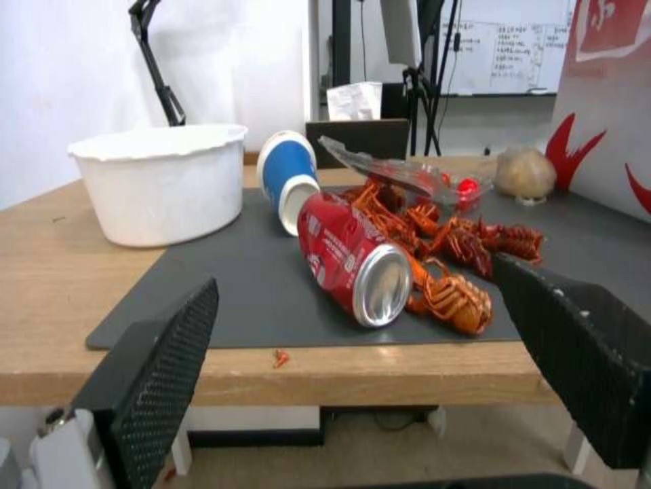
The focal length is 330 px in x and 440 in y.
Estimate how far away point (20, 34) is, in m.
0.772
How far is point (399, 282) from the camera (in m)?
0.259
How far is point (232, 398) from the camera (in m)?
0.243
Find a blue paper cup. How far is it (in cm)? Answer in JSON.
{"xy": [285, 160], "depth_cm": 44.1}
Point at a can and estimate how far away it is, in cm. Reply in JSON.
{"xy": [358, 265], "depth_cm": 25.2}
